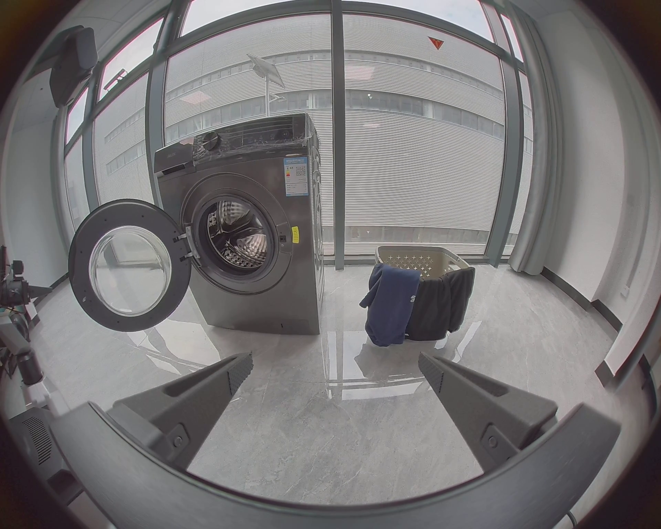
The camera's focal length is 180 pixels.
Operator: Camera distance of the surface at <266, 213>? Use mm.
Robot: I'd say 535 millimeters.
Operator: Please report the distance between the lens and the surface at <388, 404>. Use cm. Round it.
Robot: Around 49 centimeters.
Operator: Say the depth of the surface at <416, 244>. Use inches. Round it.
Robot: Roughly 56 inches.
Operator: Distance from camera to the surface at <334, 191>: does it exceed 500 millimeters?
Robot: Yep.
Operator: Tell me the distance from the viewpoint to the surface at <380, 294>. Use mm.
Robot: Depth: 614 millimeters.
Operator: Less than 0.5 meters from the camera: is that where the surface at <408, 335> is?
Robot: Nope.
